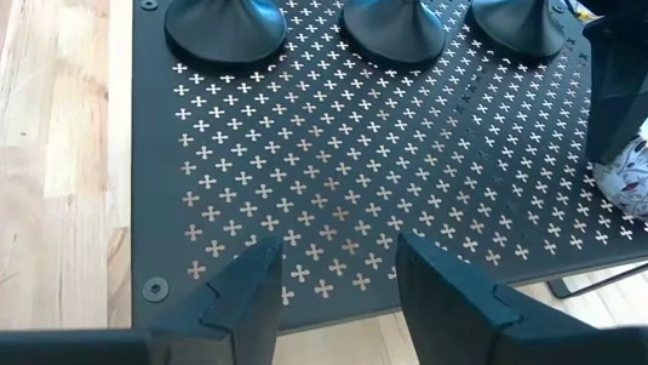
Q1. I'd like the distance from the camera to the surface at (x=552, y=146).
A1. 22.8 cm.

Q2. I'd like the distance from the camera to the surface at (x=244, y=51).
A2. 20.6 cm.

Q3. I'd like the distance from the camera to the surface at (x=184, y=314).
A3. 6.0 cm.

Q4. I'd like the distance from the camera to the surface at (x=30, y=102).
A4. 33.1 cm.

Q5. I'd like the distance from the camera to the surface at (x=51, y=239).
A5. 27.4 cm.

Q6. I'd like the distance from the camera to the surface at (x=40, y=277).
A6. 26.0 cm.

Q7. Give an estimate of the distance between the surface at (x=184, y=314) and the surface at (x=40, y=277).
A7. 26.8 cm.

